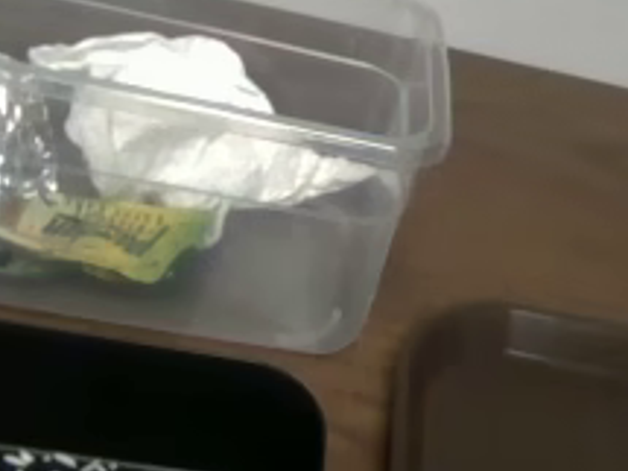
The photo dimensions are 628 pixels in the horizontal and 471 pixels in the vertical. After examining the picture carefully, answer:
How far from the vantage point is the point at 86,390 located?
0.953ft

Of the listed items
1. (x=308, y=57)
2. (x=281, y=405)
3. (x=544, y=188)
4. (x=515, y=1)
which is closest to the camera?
(x=281, y=405)

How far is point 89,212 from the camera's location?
327 mm

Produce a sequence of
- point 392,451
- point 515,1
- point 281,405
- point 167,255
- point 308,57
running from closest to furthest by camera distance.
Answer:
point 281,405
point 392,451
point 167,255
point 308,57
point 515,1

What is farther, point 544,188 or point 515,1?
point 515,1

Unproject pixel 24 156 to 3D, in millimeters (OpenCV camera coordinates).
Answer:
(-89, -25, 315)

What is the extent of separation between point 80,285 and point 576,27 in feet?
1.28

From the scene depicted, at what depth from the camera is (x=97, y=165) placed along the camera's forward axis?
0.31m

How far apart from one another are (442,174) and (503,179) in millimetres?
33

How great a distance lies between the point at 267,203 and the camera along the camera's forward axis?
0.32 m

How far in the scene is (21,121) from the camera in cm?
30.7

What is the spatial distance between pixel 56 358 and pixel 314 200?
0.300ft

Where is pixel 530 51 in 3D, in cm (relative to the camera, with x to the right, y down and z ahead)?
(14.5, -12.3, 61.7)

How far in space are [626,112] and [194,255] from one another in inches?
13.69

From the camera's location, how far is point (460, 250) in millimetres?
421

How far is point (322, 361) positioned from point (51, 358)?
102 millimetres

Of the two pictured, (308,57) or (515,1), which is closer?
(308,57)

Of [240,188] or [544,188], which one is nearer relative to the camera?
[240,188]

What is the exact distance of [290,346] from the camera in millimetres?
352

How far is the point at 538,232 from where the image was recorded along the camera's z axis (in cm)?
44.4

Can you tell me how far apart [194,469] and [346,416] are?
0.185 feet

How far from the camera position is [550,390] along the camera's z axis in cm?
35.5

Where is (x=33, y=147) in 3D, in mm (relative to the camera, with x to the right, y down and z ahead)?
(-86, -28, 313)
